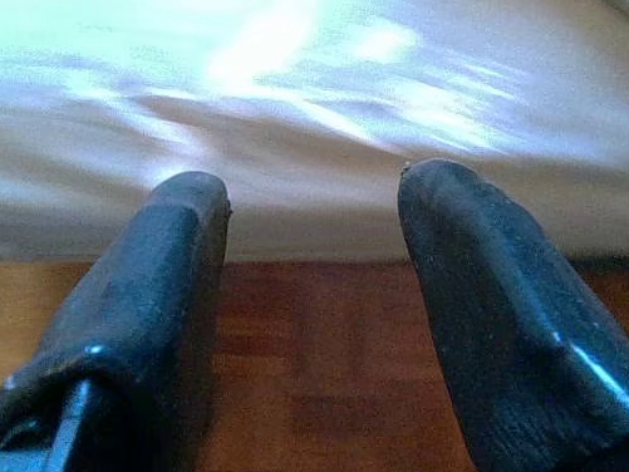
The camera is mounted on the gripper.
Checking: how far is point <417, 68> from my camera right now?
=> 10.1 inches.
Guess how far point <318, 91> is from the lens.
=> 10.0 inches.
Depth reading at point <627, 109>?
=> 10.4 inches.
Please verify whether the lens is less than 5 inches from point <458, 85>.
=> No.
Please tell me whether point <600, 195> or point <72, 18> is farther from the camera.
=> Point <600, 195>.
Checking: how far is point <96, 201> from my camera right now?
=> 11.0 inches.
